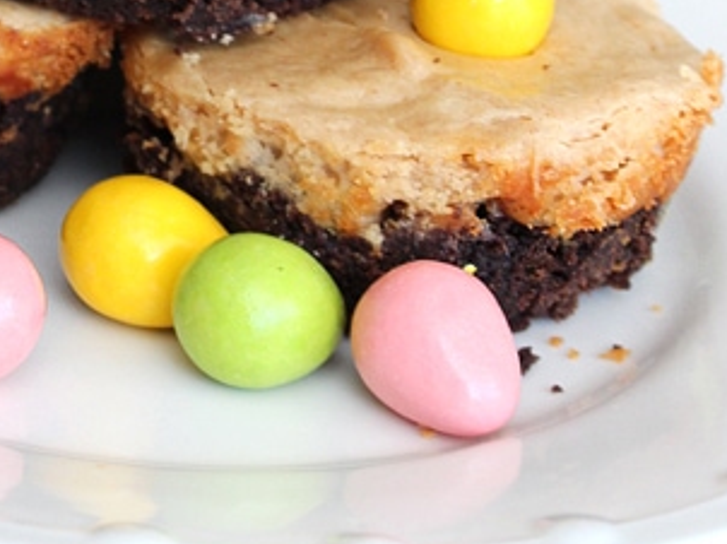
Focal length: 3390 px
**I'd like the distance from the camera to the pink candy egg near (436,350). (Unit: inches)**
Looks like 15.0 in.

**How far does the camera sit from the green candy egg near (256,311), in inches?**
Close to 15.2 in.

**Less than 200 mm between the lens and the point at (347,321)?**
Nope.

